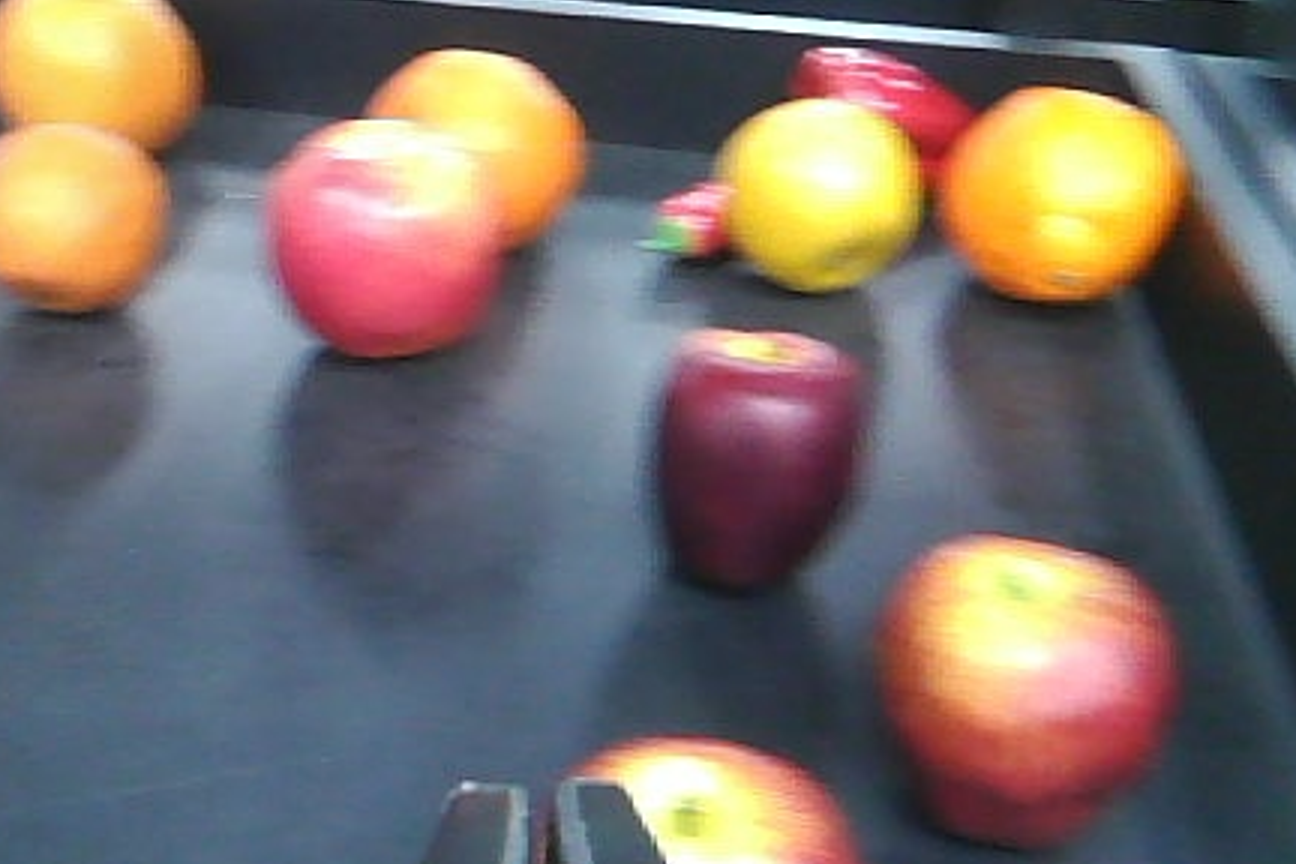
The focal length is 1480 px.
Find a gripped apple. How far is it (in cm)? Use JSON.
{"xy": [1027, 655], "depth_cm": 37.9}
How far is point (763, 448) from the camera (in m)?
0.464
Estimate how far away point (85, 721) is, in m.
0.450
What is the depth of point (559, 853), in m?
0.104
